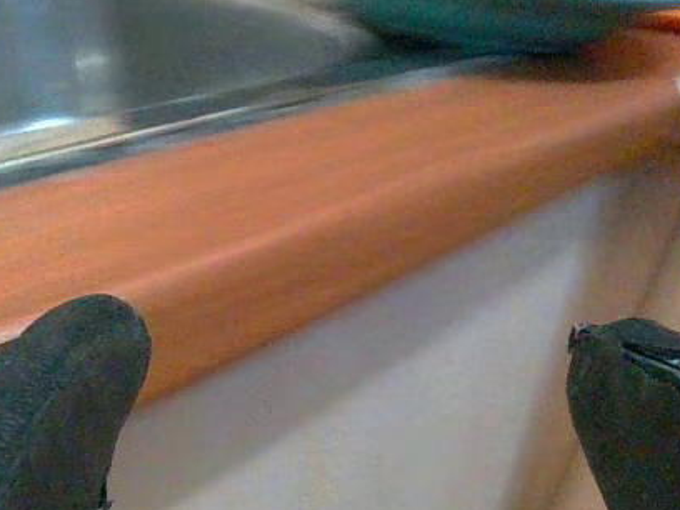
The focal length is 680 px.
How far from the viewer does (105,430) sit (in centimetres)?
8.4

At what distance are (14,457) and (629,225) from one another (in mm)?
412

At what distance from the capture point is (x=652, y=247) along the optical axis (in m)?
0.413

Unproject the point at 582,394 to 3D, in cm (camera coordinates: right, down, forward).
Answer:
(3.5, 2.1, 10.0)

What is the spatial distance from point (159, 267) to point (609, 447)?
4.08 inches

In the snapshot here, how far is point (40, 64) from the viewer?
0.599 meters

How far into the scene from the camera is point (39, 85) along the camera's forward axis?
1.984 feet

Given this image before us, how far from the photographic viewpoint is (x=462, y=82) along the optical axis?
0.319 metres

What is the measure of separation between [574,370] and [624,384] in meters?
0.015

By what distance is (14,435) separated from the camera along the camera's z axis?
62mm

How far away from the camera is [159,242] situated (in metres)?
0.163

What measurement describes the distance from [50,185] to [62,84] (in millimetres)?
491

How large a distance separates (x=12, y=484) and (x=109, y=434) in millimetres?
28

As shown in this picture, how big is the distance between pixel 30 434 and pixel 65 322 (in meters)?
0.024

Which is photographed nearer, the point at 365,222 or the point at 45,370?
the point at 45,370

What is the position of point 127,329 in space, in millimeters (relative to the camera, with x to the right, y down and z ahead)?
(-30, 11, 95)

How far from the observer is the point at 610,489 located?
0.092 meters

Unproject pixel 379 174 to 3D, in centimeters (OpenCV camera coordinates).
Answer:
(1.2, -2.4, 21.1)

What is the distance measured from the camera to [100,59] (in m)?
0.608
